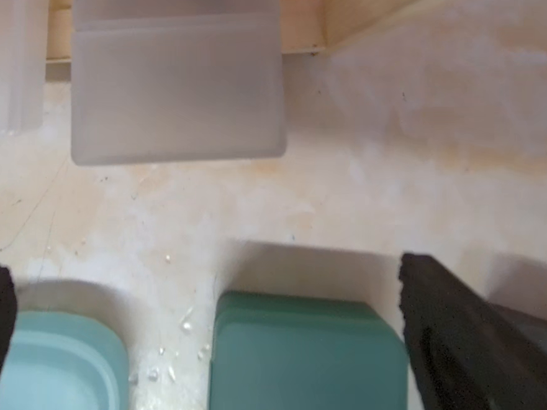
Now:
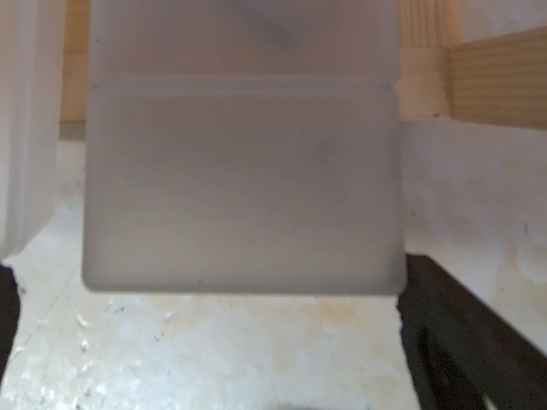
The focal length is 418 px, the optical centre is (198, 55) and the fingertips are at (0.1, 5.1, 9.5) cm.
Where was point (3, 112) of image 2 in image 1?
[6, 38]
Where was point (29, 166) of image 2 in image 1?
[24, 73]
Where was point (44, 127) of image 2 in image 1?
[34, 48]
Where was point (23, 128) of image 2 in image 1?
[19, 47]
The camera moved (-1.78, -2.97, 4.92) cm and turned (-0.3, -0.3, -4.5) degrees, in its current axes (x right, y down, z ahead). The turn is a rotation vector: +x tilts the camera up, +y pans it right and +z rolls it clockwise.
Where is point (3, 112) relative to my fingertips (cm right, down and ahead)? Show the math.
Same point in image 1: (6, 38)
Lens distortion: small, but non-square pixels can throw off triangulation
Depth by eye: about 10.0 cm
Right of the camera = (x - centre x) * depth / focal length = (3 - 198) * 10.0 / 418 = -4.7 cm
Down from the camera = (y - centre y) * depth / focal length = (112 - 55) * 10.0 / 418 = 1.4 cm
From the fingertips = (right, down, depth) - fingertips = (-4.7, 1.4, 10.0) - (0.1, 5.1, 9.5) = (-4.8, -3.7, 0.5) cm
Is that point where the fingertips would close? no
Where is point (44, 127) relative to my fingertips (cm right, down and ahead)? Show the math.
Same point in image 1: (34, 48)
Lens distortion: small
Without the rotation = (34, 48) rotated by (0.3, 0.3, 4.5) degrees = (38, 33)
Shift in y = 33 - 127 = -94 px
Pixels from centre = 33 - 55 = -22 px
Depth = (focal length * move down - pixels from centre * move ahead) / shift = (418 * (-2.97) - (-22) * 4.92) / (-94) = (-1241.46 - (-108.24)) / (-94) = -1133.22 / (-94) = 12.1 cm
Right of the camera: about -4.4 cm
Down from the camera: about 1.9 cm
From the fingertips = (right, down, depth) - fingertips = (-4.4, 1.9, 12.1) - (0.1, 5.1, 9.5) = (-4.5, -3.2, 2.6) cm
Is that point where the fingertips would close? no
